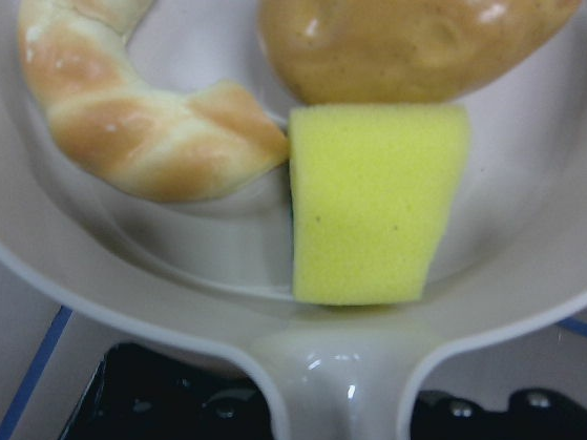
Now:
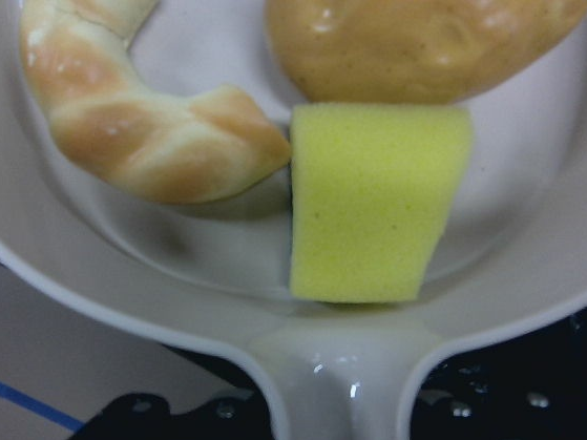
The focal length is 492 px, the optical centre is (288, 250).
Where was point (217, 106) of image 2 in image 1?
moved
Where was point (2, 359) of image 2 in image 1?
out of view
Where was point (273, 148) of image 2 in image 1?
moved
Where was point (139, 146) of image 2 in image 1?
moved
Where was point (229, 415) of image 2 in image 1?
on the gripper
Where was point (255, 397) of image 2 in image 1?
on the gripper
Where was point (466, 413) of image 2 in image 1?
on the gripper
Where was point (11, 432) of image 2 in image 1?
out of view
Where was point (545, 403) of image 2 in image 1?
on the gripper
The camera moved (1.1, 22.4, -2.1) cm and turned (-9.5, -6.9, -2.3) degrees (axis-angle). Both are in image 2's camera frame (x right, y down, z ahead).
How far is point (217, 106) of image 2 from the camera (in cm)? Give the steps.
Match in image 1: it moved, so can't triangulate
Depth ≈ 14.8 cm
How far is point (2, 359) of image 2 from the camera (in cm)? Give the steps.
Match in image 1: out of view, so can't triangulate
Depth ≈ 35.7 cm
